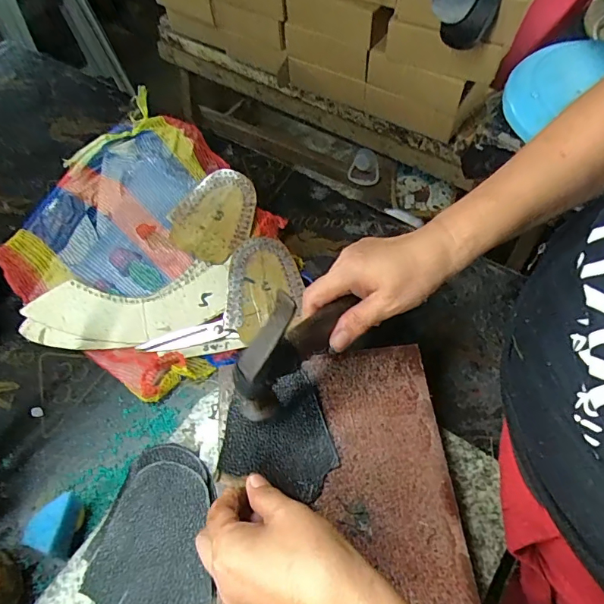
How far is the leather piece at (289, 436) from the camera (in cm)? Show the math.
Endpoints: (300, 369), (300, 501)
Actual span ≈ 10.7 cm
Apparent span = 501 − 369 = 132 px
Focal length ≈ 450 px
Distance from the camera = focal length × actual span ÷ apparent span = 450 × 10.7 ÷ 132 = 36.5 cm
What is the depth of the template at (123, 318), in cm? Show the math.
Endpoints: (21, 324), (228, 294)
Actual span ≈ 21.4 cm
Apparent span = √((228 − 21)² + (324 − 294)²) = 209 px
Distance from the camera = focal length × actual span ÷ apparent span = 450 × 21.4 ÷ 209 = 46.1 cm
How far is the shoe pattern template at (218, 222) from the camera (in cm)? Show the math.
Endpoints: (249, 179), (180, 250)
Actual span ≈ 10.6 cm
Apparent span = √((249 − 180)² + (250 − 179)²) = 99 px
Distance from the camera = focal length × actual span ÷ apparent span = 450 × 10.6 ÷ 99 = 48.2 cm
